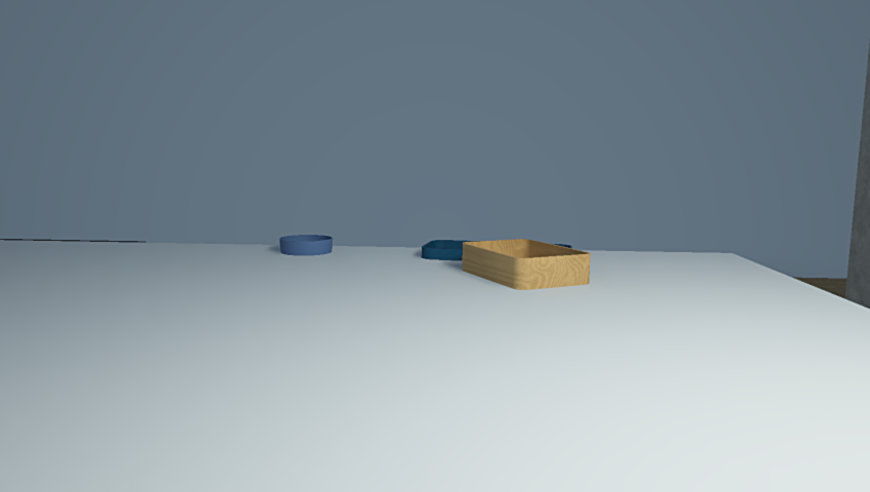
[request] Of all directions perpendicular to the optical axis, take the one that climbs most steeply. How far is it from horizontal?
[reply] 82 degrees
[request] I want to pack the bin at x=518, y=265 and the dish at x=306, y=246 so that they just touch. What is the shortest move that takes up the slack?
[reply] 15.8 centimeters
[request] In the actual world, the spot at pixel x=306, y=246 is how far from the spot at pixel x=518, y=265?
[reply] 24.8 centimeters
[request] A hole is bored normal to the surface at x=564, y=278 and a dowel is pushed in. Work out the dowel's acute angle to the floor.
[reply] 0 degrees
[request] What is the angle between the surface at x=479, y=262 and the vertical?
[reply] 0 degrees
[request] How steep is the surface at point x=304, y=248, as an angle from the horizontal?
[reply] 86 degrees
